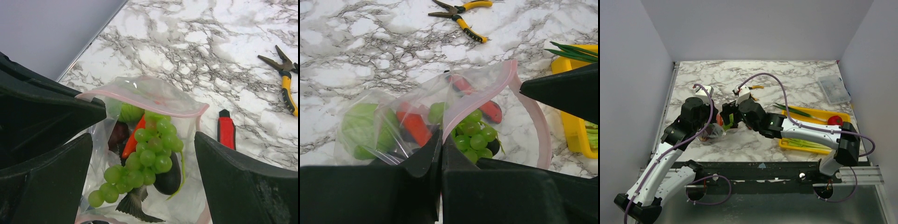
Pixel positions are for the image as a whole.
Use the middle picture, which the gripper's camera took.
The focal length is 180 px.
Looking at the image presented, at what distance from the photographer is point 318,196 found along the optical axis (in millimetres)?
29

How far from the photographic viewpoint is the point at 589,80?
13.4 centimetres

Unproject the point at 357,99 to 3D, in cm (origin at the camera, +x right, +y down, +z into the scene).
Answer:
(-18.6, -3.0, 36.2)

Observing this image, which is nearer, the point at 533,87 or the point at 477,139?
the point at 533,87

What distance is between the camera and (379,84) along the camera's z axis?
376mm

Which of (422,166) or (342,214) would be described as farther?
(422,166)

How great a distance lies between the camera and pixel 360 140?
1.077ft

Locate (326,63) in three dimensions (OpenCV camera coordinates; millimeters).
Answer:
(-251, -103, 366)

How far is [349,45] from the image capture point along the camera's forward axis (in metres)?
0.381

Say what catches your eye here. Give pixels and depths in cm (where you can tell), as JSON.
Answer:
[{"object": "pinkish zipper", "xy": [477, 100], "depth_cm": 14.1}, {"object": "zip-top bag", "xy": [393, 116]}]

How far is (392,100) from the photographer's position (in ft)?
1.213

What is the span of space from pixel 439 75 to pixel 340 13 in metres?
0.253

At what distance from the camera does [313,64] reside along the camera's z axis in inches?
14.23

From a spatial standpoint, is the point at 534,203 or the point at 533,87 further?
the point at 533,87

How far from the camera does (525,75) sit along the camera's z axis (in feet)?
1.434

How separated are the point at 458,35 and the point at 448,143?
0.374 meters

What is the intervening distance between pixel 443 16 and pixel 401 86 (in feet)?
0.648

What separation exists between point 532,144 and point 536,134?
2.4 centimetres
